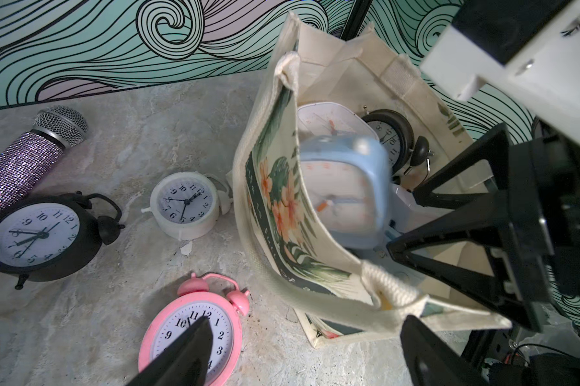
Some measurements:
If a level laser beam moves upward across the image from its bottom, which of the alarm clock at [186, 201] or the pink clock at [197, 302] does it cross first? the pink clock
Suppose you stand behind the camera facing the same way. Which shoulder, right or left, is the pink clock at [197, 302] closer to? left
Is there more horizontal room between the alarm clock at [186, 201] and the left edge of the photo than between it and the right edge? no
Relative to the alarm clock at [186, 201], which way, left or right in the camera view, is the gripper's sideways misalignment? right
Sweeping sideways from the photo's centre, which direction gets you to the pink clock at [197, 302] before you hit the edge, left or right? left
